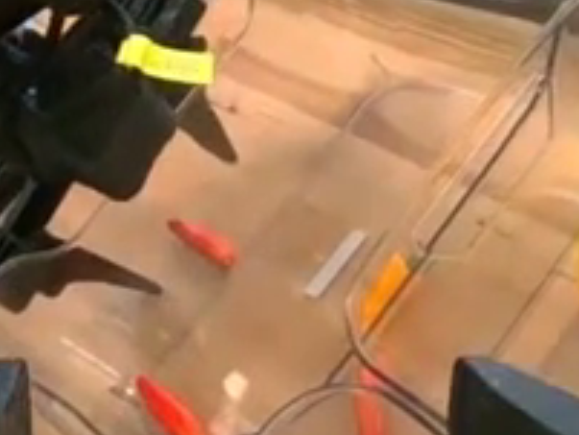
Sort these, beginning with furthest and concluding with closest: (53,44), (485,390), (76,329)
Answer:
(76,329) > (53,44) > (485,390)

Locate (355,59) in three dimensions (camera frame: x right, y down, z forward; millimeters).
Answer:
(35, -89, 541)

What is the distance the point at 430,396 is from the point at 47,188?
0.666 feet

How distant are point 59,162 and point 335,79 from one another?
7.38 inches

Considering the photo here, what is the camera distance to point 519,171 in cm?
44.0

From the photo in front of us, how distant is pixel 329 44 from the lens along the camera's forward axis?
56.0 cm

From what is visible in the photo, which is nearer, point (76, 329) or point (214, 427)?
point (214, 427)

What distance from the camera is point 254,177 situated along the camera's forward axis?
1.727 feet

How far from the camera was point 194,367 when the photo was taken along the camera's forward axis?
1.523 ft

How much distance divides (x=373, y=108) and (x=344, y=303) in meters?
0.12

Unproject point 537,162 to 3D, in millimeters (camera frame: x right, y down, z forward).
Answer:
(109, -24, 438)

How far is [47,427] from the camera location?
488mm

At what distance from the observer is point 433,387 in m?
0.40

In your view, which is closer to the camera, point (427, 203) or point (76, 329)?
point (427, 203)

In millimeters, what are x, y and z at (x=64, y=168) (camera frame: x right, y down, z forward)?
(-102, -22, 415)

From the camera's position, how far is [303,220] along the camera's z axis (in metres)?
0.49

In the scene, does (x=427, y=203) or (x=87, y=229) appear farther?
(x=87, y=229)

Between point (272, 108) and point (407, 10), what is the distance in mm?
93

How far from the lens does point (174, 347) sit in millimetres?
479

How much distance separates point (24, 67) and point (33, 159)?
1.71 inches

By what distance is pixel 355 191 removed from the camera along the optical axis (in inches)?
19.00

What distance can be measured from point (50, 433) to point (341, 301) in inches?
6.79

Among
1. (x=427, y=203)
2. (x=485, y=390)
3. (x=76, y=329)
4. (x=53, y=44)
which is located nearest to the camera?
(x=485, y=390)
